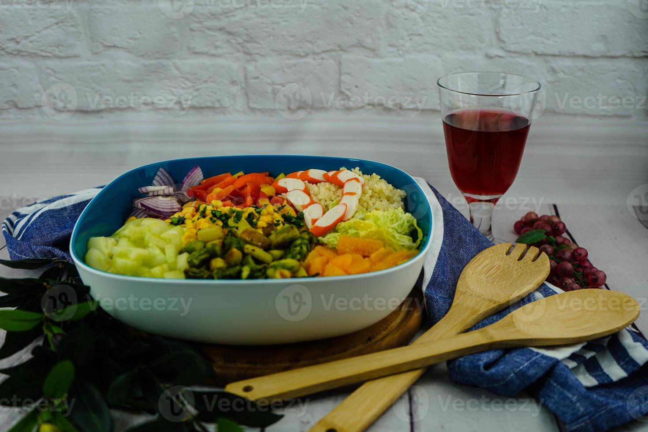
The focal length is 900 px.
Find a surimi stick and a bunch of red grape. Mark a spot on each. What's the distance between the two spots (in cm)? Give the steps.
Surimi stick: at (351, 197), depth ≈ 75.7 cm
Bunch of red grape: at (559, 252), depth ≈ 77.6 cm
Gap across the image ≈ 18.6 cm
Depth gap = 77.6 - 75.7 = 1.9 cm
Total distance = √(gap across the image² + depth gap²) = √(18.6² + 1.9²) = 18.7 cm
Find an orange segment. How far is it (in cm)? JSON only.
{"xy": [358, 245], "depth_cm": 68.5}
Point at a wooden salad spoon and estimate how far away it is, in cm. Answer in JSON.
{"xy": [500, 334], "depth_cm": 64.3}
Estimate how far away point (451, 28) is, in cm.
92.6
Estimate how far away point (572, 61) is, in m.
0.931
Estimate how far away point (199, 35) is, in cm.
94.3
